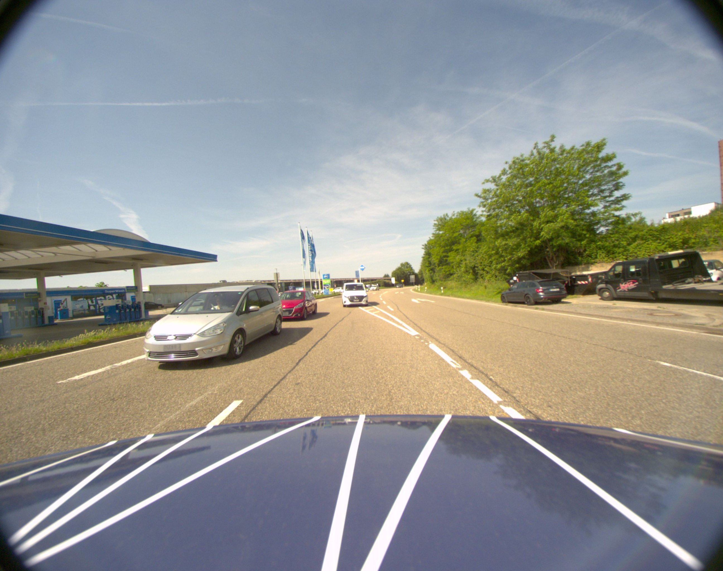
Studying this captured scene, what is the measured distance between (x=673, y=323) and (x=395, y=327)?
887 cm

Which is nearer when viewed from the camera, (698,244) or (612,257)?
(698,244)

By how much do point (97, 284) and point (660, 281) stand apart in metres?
63.2

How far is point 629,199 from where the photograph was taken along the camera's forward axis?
19607 mm

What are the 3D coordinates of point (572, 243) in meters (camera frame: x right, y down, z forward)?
(16.81, -3.59, 20.38)

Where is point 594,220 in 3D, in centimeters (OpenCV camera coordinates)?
(1665, -488, 1824)

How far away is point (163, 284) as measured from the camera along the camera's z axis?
48.6 meters

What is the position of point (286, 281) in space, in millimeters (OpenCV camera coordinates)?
(-22742, -2142, 75699)

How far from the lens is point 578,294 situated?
1718 cm

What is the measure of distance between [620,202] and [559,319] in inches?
628

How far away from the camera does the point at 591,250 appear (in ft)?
64.7

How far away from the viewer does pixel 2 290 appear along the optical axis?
1113 inches

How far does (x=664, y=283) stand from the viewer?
1146 cm

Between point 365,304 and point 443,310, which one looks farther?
point 365,304

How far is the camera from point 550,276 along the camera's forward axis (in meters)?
18.7

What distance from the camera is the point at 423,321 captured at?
36.2 ft

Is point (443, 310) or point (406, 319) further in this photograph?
point (443, 310)

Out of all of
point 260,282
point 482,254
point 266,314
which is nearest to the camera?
point 266,314

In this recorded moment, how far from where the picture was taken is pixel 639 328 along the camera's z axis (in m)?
7.93

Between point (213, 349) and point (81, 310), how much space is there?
49.3m

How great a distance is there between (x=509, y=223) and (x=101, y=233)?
27.4m

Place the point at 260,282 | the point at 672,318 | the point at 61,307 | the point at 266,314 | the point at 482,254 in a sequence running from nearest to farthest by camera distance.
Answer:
the point at 266,314 < the point at 672,318 < the point at 482,254 < the point at 61,307 < the point at 260,282

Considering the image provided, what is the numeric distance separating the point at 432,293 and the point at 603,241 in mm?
18703
